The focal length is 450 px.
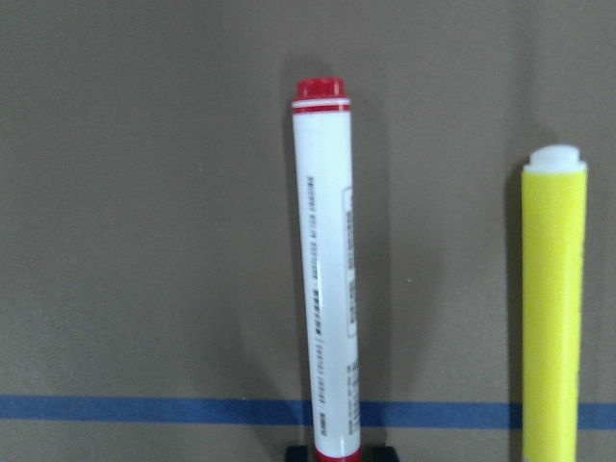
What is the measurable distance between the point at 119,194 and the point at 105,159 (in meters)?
0.012

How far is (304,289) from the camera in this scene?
0.471 ft

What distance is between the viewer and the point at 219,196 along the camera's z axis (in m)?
0.138

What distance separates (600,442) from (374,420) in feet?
0.247

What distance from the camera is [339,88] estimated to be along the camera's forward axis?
11.7cm

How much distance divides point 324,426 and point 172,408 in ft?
0.187

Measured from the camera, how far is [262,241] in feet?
0.461

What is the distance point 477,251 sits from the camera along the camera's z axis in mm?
136

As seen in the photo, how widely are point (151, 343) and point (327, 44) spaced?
11.1cm

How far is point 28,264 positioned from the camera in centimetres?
14.9

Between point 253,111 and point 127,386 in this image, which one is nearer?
point 253,111

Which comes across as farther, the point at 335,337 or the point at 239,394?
the point at 239,394

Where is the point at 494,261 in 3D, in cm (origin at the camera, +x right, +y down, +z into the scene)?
(5.7, 0.9, 13.6)

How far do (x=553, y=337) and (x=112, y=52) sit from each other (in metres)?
0.152

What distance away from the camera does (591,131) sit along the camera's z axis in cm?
12.5

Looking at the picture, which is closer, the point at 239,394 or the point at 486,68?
the point at 486,68

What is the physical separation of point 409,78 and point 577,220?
0.059m

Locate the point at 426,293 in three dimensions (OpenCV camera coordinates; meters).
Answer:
(0.037, 0.019, 0.140)

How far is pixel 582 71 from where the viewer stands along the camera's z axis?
0.397ft

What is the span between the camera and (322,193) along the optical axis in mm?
120

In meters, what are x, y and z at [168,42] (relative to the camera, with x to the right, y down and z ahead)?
(-0.040, -0.054, 0.127)
